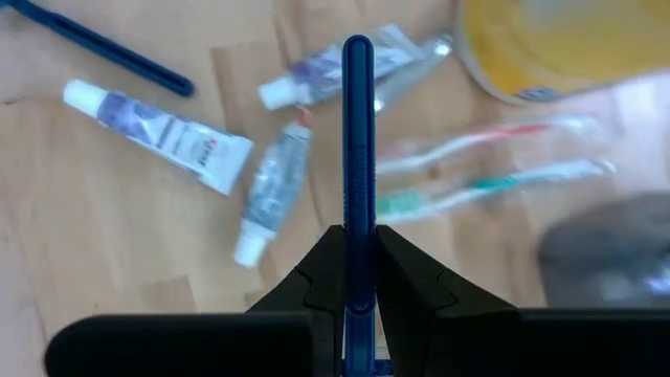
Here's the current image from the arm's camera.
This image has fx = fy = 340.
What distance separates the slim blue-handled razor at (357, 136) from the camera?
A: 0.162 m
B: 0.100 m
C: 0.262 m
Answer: B
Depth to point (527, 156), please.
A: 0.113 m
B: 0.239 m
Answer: B
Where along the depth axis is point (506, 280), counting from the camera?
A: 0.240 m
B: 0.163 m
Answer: A
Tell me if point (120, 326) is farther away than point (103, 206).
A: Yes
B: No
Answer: B
